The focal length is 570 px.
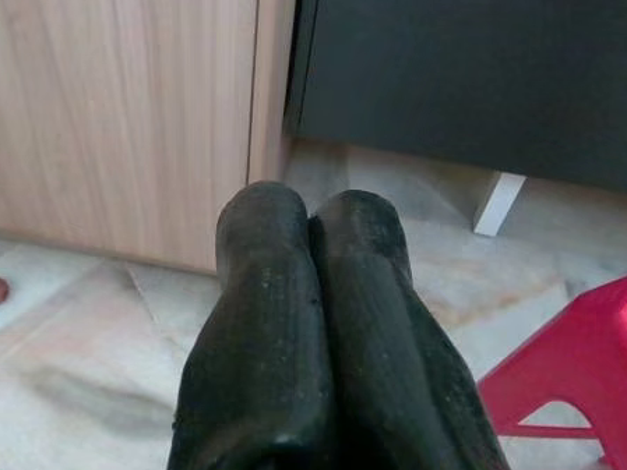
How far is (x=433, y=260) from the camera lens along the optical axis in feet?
3.047

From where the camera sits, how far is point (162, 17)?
483mm

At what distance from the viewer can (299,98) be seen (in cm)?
72.8

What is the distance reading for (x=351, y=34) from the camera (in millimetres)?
653

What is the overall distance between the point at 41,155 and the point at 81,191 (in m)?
0.066

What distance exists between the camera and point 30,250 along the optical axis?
2.719 feet

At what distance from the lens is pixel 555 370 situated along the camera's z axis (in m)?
0.412

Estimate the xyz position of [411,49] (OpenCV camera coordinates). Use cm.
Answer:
(11.5, -22.0, 66.2)

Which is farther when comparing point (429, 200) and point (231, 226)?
point (429, 200)

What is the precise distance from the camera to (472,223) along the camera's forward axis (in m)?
0.985

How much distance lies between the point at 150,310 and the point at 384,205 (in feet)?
2.467

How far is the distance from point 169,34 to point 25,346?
48.6 cm

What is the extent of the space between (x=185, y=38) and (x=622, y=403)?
0.434m

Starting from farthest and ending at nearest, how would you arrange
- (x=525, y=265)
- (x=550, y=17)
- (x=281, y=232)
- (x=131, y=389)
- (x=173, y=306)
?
1. (x=525, y=265)
2. (x=173, y=306)
3. (x=131, y=389)
4. (x=550, y=17)
5. (x=281, y=232)

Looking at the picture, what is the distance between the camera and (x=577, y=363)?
1.281 feet

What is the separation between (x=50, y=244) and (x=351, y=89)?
1.555 ft

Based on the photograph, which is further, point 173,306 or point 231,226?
point 173,306

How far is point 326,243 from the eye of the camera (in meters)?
0.086

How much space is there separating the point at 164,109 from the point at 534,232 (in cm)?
69.6

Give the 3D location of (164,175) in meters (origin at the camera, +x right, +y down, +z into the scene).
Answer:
(-0.173, -0.070, 0.635)

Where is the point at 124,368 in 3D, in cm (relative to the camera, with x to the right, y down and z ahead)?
(-25.2, 17.8, 74.0)

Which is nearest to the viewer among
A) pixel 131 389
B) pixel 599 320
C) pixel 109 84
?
pixel 599 320

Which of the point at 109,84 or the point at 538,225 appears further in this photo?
the point at 538,225
